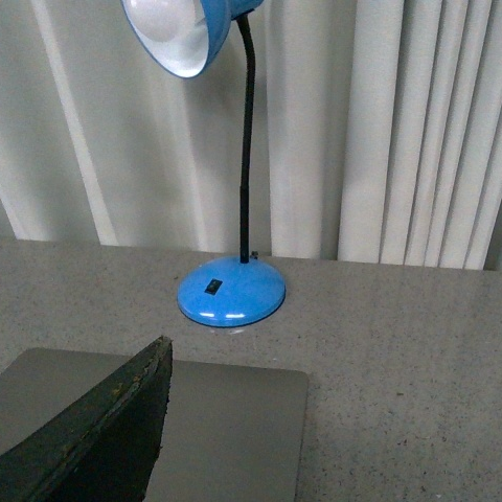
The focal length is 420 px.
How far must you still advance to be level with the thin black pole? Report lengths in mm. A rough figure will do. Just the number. 402
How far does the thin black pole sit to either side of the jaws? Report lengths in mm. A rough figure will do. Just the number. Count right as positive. -72
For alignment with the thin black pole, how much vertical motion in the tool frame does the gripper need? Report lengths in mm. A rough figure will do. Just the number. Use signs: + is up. 67
